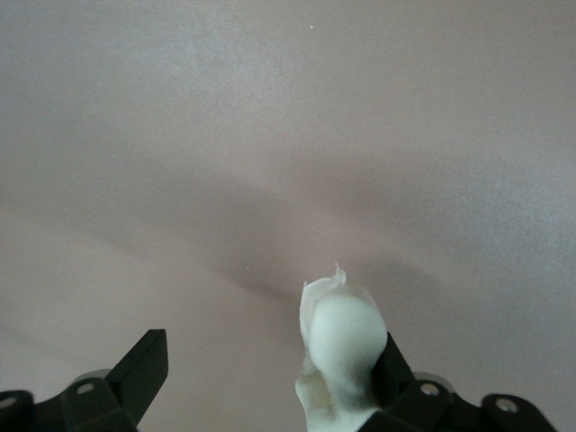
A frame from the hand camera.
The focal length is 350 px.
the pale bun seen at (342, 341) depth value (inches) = 5
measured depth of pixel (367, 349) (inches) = 5
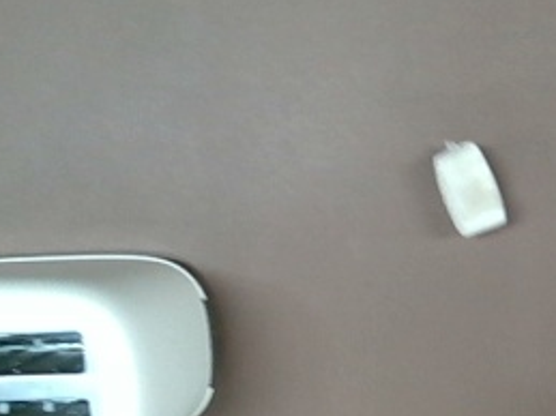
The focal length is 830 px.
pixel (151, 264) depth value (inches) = 26
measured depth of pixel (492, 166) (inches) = 24
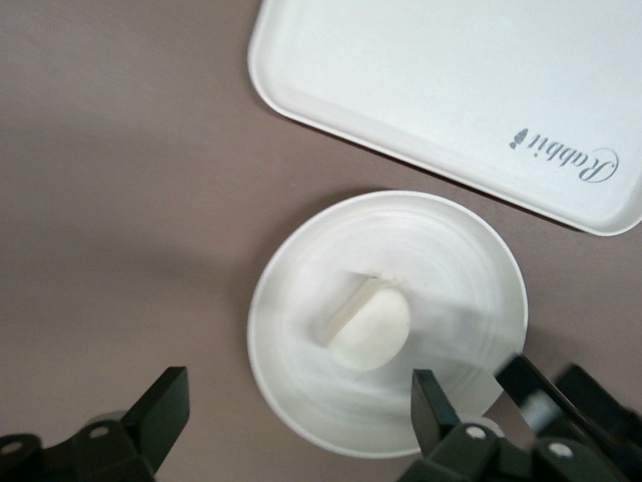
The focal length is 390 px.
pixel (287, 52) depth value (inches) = 10
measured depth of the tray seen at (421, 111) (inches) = 10
